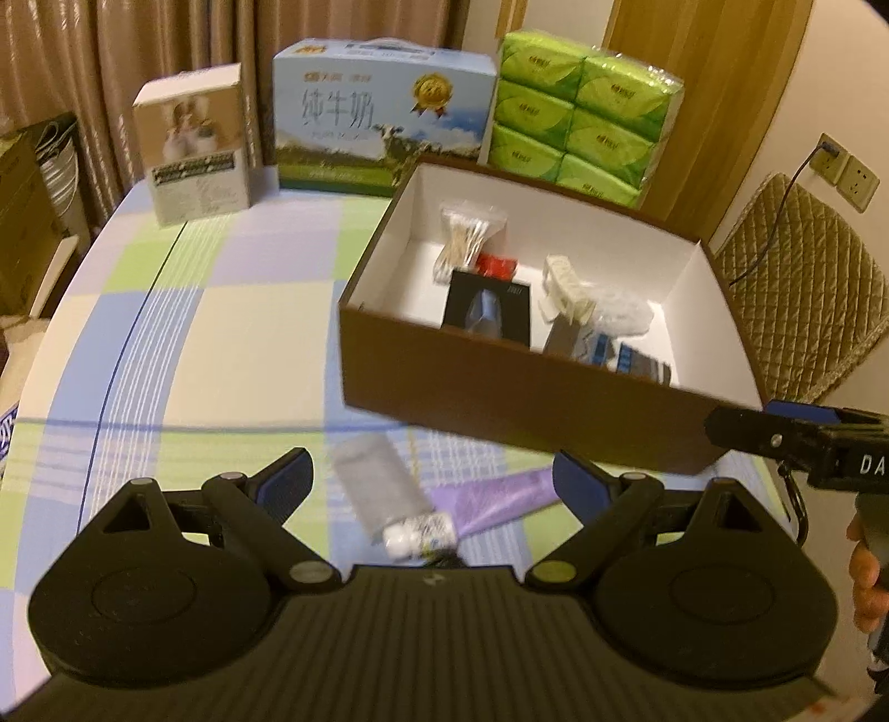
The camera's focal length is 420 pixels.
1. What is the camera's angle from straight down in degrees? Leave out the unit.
38
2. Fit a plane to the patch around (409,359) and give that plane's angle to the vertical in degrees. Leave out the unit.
0
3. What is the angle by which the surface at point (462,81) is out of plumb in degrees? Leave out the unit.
2
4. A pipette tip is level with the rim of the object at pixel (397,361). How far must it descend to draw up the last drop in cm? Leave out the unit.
11.4
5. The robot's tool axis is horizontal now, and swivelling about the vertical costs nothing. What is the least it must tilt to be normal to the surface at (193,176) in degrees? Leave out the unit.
0
